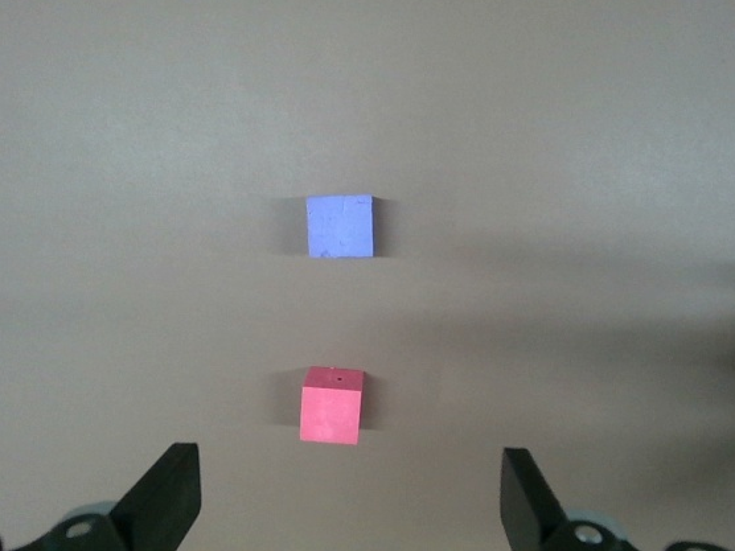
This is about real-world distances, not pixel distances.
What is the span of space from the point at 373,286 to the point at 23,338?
0.395 m

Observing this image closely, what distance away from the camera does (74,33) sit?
20.64 inches

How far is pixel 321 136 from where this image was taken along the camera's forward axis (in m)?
0.535

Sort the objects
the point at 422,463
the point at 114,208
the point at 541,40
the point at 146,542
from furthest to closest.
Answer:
the point at 422,463
the point at 114,208
the point at 541,40
the point at 146,542

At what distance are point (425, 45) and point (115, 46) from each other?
1.026ft

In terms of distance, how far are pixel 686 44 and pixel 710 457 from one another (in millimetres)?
463

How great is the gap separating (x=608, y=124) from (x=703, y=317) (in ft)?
0.790

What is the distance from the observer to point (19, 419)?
593mm

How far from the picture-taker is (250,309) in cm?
56.6

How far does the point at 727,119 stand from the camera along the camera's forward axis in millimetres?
522

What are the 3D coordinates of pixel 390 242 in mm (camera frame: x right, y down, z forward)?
(25, -35, 551)

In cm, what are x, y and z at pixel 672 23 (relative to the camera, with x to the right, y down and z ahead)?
(30.9, -25.6, 50.9)

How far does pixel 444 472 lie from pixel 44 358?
1.553 ft

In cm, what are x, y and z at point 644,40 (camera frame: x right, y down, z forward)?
(28.2, -24.0, 51.2)

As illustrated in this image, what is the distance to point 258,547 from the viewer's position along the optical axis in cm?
61.4

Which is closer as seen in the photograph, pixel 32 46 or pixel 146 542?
pixel 146 542

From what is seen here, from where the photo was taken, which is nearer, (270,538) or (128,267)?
(128,267)

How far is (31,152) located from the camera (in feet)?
1.785

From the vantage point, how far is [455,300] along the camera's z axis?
1.835 feet

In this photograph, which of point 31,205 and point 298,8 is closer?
point 298,8

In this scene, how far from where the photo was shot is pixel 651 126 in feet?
1.722

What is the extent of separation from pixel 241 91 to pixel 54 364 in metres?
0.367

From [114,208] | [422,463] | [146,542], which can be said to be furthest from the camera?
[422,463]
